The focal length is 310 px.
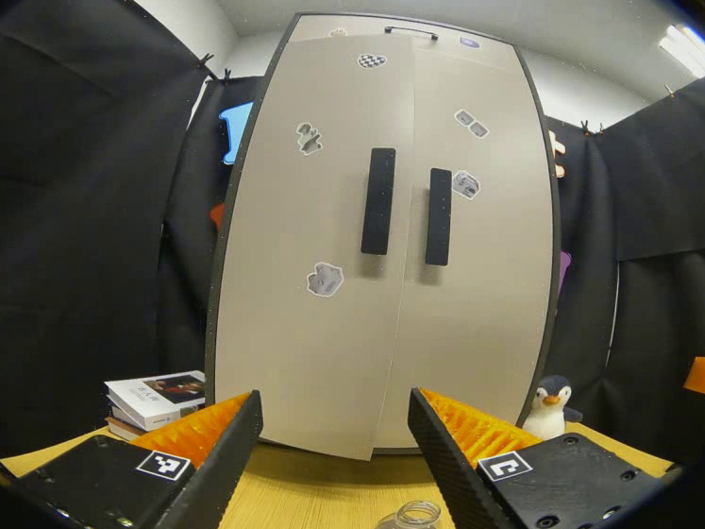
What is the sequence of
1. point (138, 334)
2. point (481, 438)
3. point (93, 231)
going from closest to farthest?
point (481, 438), point (93, 231), point (138, 334)

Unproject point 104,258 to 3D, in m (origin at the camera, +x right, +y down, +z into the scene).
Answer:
(-0.553, -0.014, 0.516)

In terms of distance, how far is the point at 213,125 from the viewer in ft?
2.284

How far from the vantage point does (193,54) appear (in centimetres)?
59.5

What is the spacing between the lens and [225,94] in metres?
0.683

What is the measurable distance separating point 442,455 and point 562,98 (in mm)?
1197

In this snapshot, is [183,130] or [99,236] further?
[183,130]

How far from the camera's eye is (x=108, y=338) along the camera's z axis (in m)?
0.529

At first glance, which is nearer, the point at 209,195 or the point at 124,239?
the point at 124,239

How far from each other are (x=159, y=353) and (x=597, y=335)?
1.357 metres

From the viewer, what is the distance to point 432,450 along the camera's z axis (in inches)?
3.96

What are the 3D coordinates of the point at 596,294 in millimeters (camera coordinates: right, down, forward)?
(765, 107, 721)

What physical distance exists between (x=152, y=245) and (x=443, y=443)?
805mm

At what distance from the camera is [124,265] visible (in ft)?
1.900

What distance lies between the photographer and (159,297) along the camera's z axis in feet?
2.391

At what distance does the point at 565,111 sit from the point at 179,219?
1.295m

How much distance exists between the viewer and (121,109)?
0.446 meters

